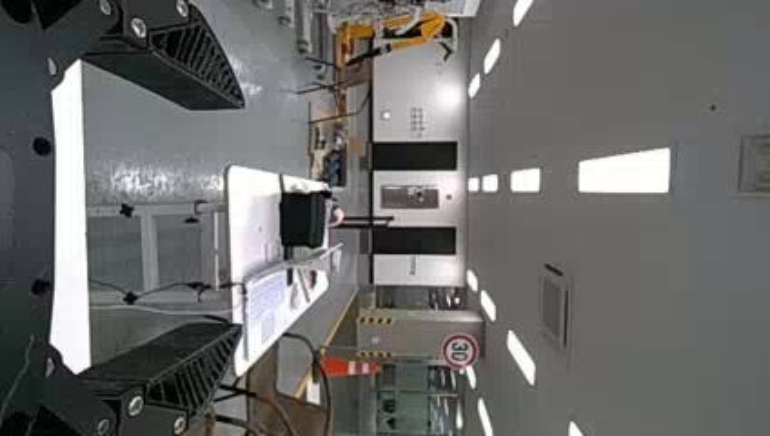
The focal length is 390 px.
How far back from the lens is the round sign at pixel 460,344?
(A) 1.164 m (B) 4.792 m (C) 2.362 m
B
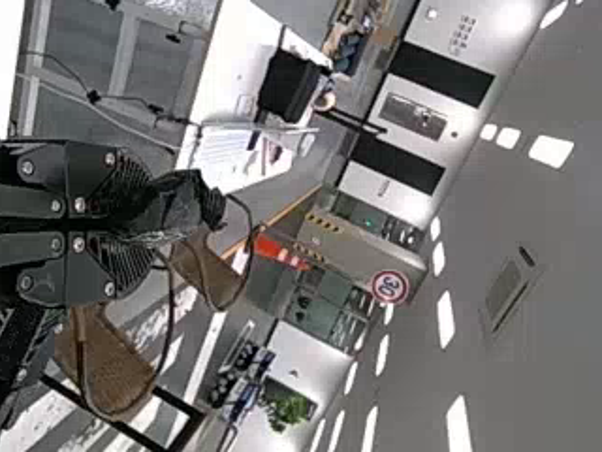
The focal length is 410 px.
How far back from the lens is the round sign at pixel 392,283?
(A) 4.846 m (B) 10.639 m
A
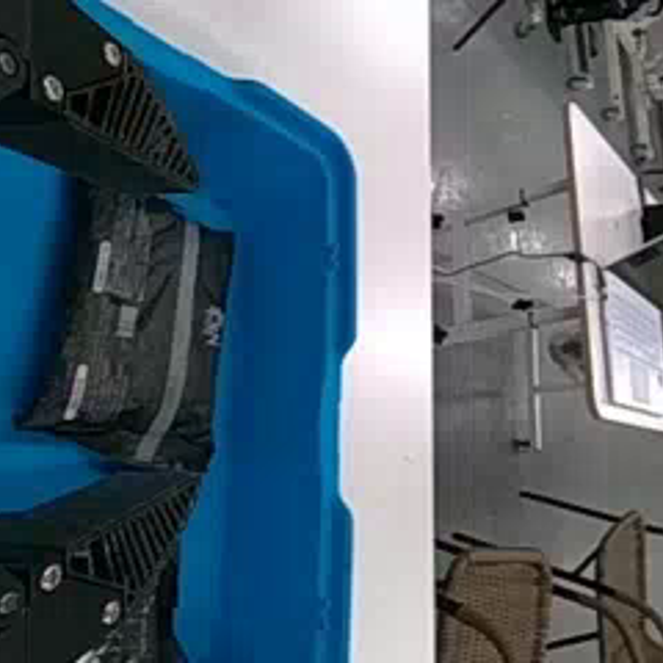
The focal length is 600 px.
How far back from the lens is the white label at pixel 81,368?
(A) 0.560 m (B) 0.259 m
B
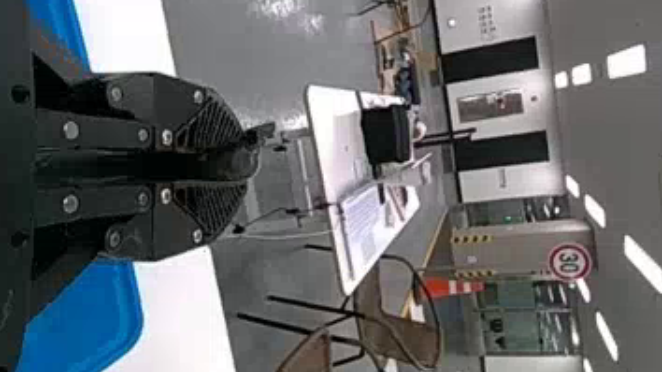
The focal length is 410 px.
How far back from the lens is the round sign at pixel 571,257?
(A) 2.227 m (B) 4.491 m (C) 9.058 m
B
